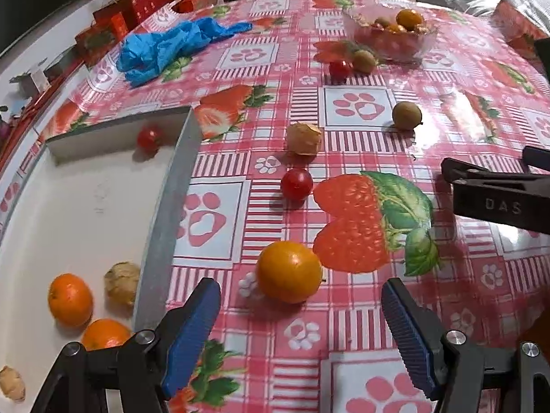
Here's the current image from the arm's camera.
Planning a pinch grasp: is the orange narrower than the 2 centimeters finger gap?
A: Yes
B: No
B
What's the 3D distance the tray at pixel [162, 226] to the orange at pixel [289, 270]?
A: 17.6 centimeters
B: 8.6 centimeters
B
